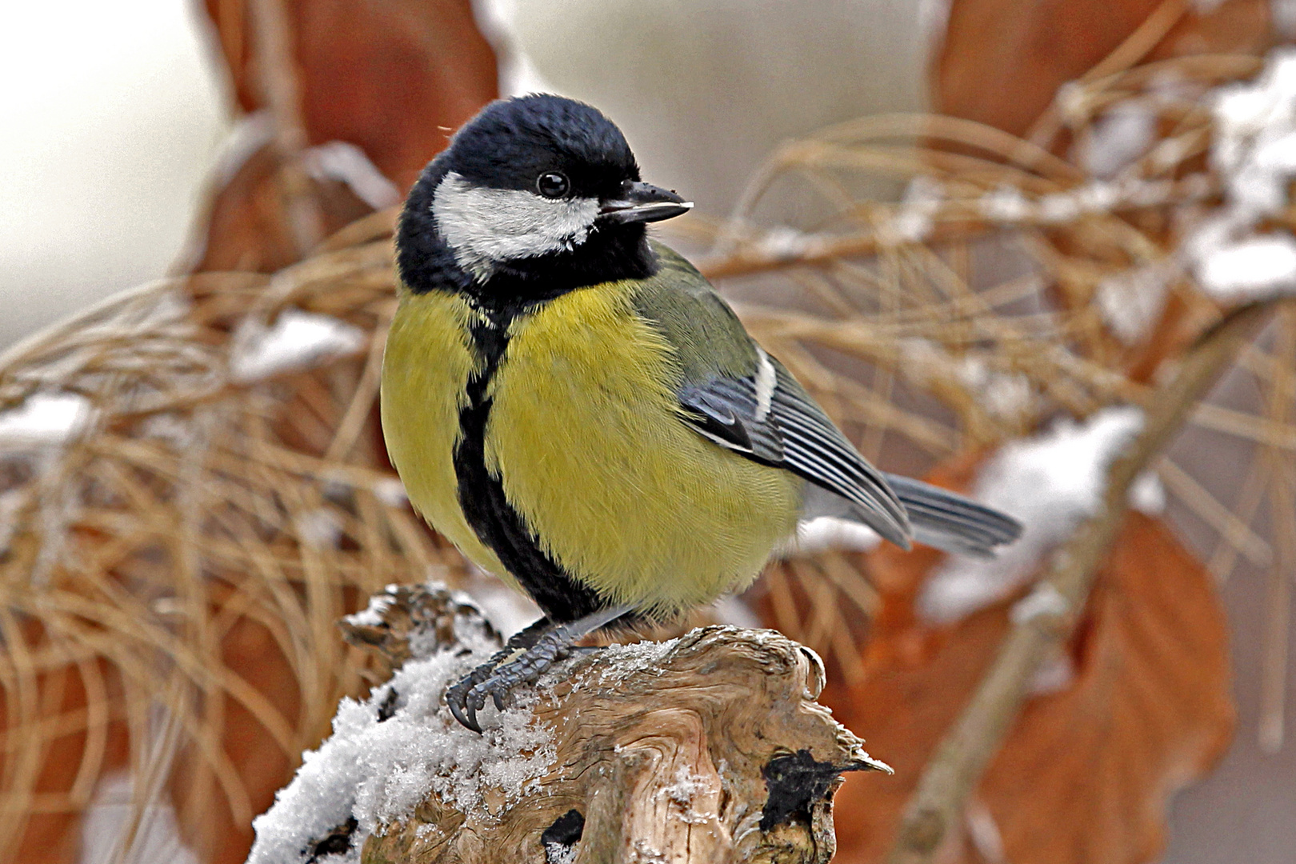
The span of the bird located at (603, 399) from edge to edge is 5 centimetres.
